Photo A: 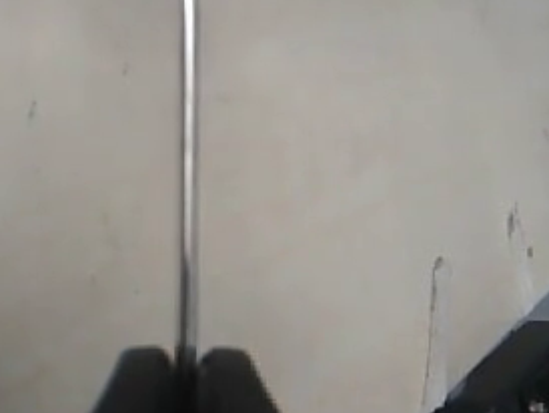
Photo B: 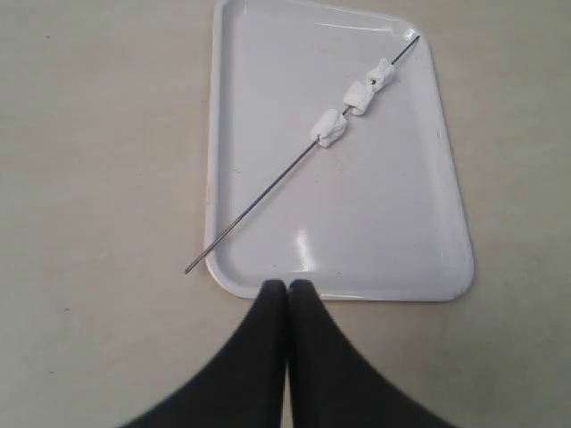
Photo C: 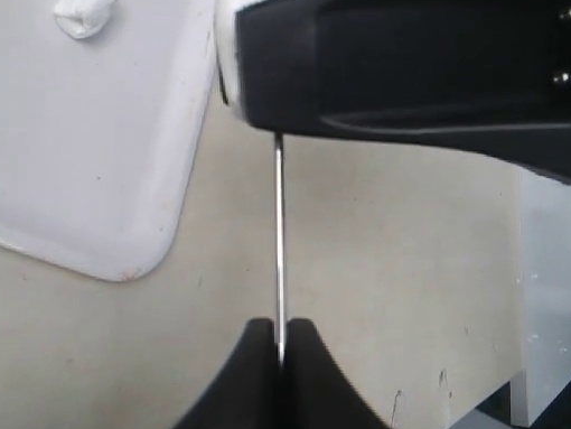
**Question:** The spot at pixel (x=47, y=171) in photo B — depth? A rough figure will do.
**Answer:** Approx. 29 cm

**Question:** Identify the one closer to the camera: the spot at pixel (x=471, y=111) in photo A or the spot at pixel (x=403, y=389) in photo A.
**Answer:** The spot at pixel (x=403, y=389) in photo A

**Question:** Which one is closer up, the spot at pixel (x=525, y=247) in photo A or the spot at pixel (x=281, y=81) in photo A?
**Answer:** The spot at pixel (x=281, y=81) in photo A

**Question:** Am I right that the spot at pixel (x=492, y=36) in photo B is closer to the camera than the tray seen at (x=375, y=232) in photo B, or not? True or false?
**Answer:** False

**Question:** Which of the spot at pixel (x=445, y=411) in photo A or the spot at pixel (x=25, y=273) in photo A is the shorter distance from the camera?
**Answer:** The spot at pixel (x=25, y=273) in photo A

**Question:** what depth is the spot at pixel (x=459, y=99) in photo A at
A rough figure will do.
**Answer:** Approx. 50 cm

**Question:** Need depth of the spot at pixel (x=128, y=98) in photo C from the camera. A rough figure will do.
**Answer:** Approx. 25 cm

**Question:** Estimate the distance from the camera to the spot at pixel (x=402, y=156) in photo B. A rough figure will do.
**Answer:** Approx. 37 cm

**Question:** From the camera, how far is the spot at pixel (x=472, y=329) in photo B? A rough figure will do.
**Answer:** Approx. 32 cm

